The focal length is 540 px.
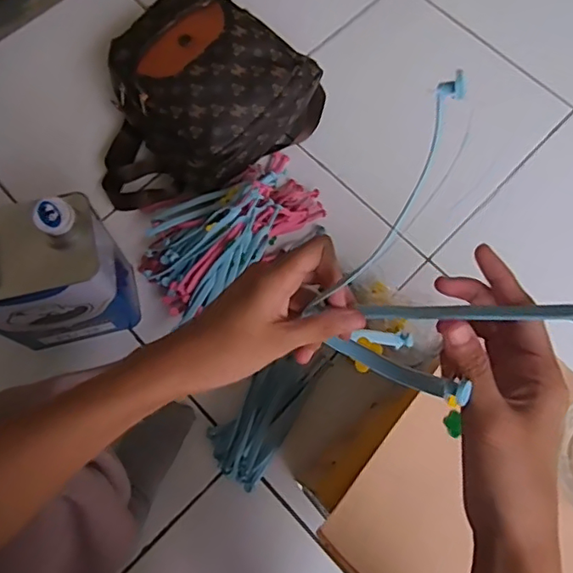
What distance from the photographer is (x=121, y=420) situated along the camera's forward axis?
301 mm

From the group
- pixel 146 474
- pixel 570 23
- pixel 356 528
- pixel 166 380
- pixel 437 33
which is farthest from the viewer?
pixel 570 23

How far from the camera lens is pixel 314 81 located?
772 millimetres

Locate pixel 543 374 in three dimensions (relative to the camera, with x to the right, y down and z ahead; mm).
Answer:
(129, 44, 283)

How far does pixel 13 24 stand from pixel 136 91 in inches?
12.84

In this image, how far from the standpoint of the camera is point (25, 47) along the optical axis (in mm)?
883

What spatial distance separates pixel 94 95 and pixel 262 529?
0.783 m

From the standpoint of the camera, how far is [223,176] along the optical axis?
30.24 inches

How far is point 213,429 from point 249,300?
0.470 metres

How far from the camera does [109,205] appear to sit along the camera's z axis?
81.9 centimetres

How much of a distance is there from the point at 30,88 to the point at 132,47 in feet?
0.923

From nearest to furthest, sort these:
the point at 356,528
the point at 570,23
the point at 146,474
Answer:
the point at 356,528, the point at 146,474, the point at 570,23

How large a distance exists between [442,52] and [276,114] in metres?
0.377

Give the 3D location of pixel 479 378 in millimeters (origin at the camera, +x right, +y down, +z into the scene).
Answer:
(94, 44, 275)

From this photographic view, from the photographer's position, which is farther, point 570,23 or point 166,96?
point 570,23

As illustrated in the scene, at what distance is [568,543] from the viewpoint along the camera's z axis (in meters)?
0.493

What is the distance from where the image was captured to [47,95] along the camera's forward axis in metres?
0.932

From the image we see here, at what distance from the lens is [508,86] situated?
0.942m

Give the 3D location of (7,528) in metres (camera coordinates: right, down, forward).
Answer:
(-0.154, 0.133, 0.298)

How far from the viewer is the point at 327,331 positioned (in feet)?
1.056

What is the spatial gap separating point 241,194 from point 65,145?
454 mm

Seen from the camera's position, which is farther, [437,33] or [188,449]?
[437,33]

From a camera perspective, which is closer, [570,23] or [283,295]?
[283,295]
